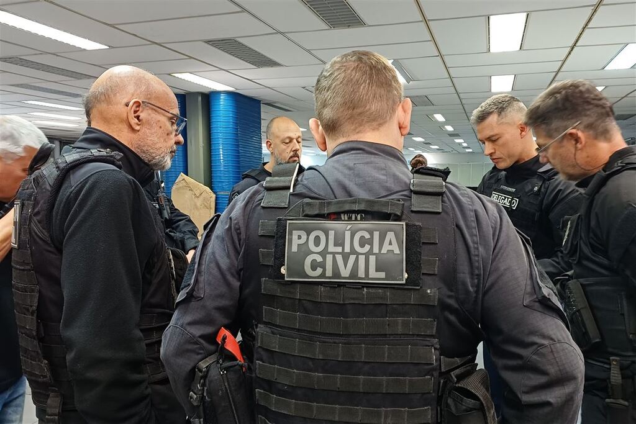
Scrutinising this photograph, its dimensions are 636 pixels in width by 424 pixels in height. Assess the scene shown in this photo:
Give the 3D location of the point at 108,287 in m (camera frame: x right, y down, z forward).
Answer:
(-0.53, 0.19, 1.08)

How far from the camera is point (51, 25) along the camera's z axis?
383 cm

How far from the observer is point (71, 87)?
647 cm

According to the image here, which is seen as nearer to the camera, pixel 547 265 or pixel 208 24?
pixel 547 265

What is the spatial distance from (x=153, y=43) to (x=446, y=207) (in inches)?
171

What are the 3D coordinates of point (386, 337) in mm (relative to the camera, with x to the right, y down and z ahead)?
(138, 252, 869)

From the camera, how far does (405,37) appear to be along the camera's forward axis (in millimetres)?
4227

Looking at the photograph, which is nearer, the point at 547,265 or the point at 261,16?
the point at 547,265

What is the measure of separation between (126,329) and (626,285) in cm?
152

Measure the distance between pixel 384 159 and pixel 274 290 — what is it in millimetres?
380

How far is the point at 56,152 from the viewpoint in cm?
1224

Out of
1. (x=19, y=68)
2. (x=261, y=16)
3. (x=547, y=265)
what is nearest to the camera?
(x=547, y=265)

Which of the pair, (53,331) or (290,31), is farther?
(290,31)

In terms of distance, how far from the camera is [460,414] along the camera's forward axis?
0.86 metres

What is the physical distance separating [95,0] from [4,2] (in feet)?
2.20

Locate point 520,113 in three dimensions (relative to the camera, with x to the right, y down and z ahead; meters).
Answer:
(1.08, -0.52, 2.30)

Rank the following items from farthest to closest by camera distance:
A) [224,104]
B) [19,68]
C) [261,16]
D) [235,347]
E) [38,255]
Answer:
[224,104] > [19,68] > [261,16] > [38,255] > [235,347]

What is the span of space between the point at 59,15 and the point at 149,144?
297cm

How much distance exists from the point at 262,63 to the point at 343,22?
1.67 metres

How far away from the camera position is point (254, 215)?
98cm

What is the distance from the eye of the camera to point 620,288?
4.63 ft

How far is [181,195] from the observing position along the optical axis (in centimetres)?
612

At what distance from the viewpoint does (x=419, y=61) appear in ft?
16.9
